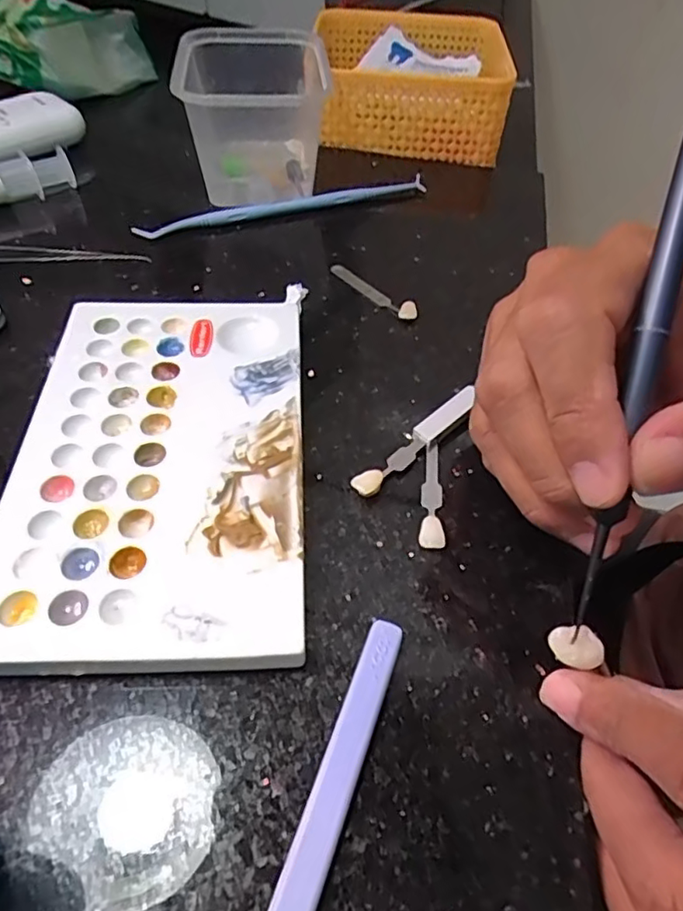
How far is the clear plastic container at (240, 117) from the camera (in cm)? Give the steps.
Endpoints: (245, 27), (245, 206)
Actual span: about 10.2 cm
Span in the image = 206 - 27 = 179 px
Focal length: about 600 px
Depth = focal length * actual span / span in the image = 600 * 10.2 / 179 = 34.2 cm
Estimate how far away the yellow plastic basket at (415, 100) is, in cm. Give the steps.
Endpoints: (331, 86), (515, 86)
Actual span: about 12.6 cm
Span in the image = 515 - 331 = 184 px
Depth = focal length * actual span / span in the image = 600 * 12.6 / 184 = 41.1 cm
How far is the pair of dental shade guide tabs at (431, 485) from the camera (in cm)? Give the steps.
Endpoints: (351, 488), (474, 386)
Actual span: about 5.7 cm
Span in the image = sqrt((474 - 351)^2 + (488 - 386)^2) = 160 px
Depth = focal length * actual span / span in the image = 600 * 5.7 / 160 = 21.4 cm
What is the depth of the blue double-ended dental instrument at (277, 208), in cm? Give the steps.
Endpoints: (133, 234), (424, 184)
Actual span: about 16.1 cm
Span in the image = sqrt((424 - 133)^2 + (234 - 184)^2) = 295 px
Depth = focal length * actual span / span in the image = 600 * 16.1 / 295 = 32.7 cm
